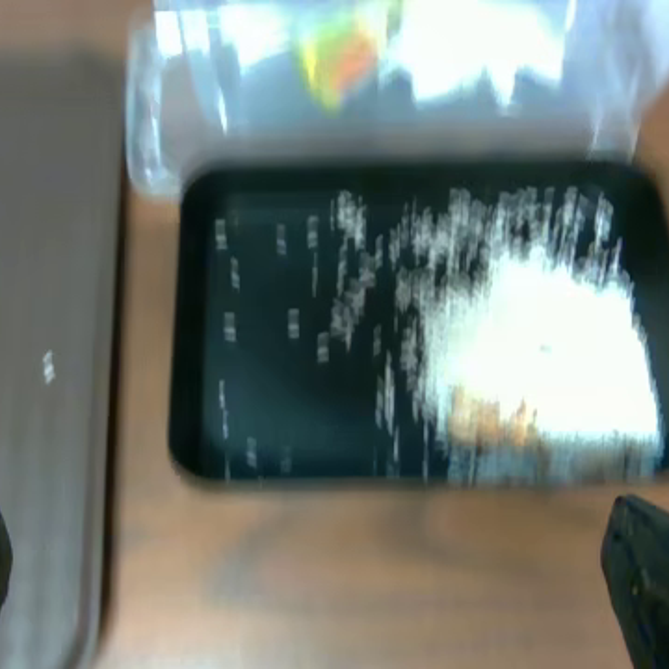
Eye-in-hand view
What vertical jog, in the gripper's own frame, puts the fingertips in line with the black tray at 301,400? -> Down by 103 millimetres
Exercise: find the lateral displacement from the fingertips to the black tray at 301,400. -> Right by 3 millimetres
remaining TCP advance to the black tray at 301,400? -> 219 millimetres
